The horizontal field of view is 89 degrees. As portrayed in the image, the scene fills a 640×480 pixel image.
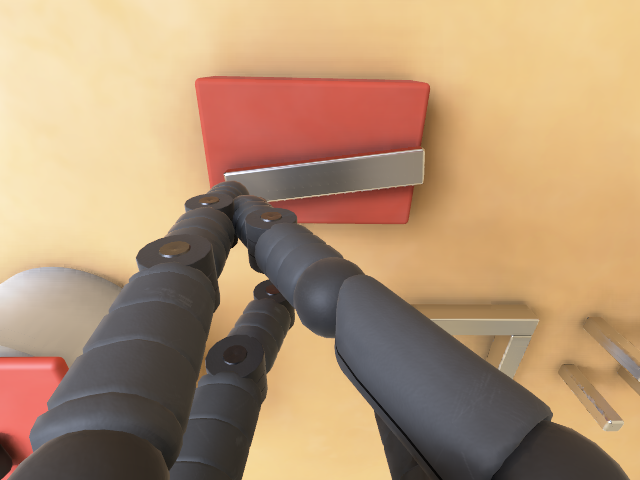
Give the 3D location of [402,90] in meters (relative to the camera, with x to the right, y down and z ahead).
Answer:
(0.042, -0.076, 0.164)

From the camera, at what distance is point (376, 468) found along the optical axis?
399mm

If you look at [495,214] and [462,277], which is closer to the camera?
[495,214]

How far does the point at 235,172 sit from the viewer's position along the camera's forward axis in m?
0.172

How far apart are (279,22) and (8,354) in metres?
0.236

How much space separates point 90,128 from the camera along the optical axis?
0.665ft

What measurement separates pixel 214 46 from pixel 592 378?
0.442 metres

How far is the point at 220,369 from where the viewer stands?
0.093 m

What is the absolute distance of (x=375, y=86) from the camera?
0.535 ft

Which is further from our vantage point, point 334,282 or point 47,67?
point 47,67

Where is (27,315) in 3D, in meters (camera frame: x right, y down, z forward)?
(-0.185, 0.048, 0.204)

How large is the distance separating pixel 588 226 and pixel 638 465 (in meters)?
0.393

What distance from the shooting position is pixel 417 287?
0.267 metres

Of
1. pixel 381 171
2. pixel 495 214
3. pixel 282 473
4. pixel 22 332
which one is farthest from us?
pixel 282 473

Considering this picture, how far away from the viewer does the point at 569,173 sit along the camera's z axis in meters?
0.223

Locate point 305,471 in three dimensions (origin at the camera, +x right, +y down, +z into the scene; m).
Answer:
(-0.018, 0.286, 0.399)

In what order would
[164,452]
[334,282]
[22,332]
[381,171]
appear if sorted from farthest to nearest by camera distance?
[22,332] > [381,171] > [334,282] > [164,452]

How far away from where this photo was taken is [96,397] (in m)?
0.044

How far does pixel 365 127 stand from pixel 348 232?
88mm

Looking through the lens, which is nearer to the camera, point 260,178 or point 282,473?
point 260,178

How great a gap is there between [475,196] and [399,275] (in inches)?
3.22

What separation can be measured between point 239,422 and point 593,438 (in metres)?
0.487

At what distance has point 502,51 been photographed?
0.187 m
